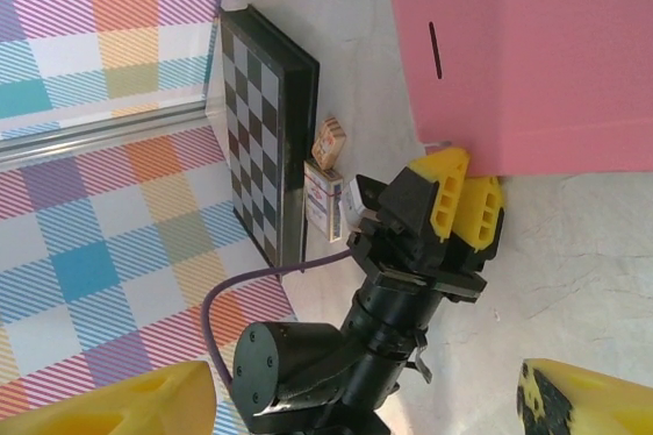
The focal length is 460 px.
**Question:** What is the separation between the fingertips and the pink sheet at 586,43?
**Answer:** 224 mm

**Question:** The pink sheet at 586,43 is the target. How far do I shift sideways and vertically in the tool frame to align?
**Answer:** 118 mm right and 46 mm up

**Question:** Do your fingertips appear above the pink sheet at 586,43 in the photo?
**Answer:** no

